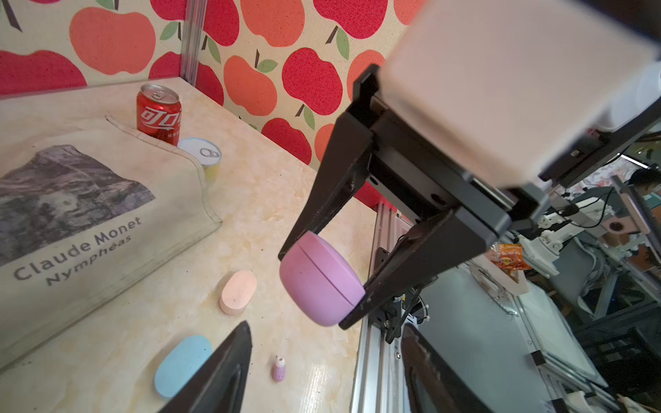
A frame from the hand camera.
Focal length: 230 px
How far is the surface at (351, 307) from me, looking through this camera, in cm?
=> about 10.4 cm
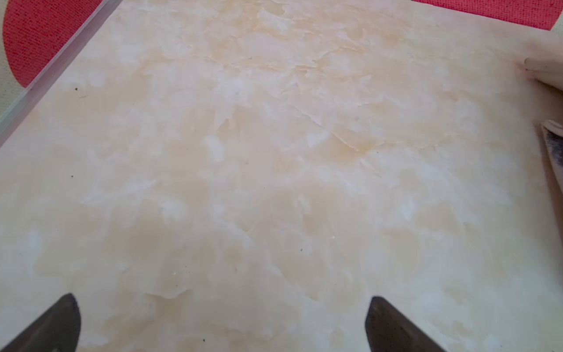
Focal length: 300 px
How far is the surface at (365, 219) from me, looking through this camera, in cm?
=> about 23.3 cm
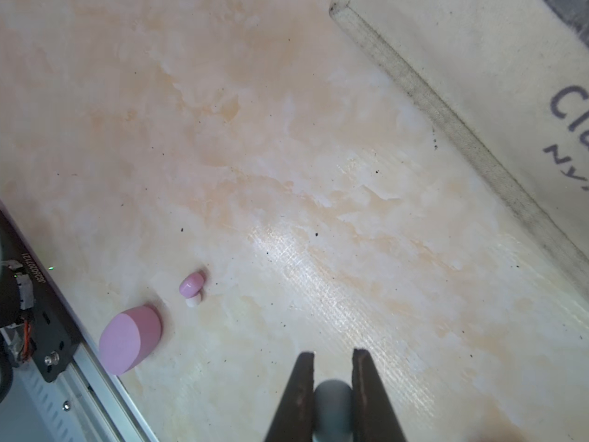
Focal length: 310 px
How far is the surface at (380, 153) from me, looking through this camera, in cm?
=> about 20.0 cm
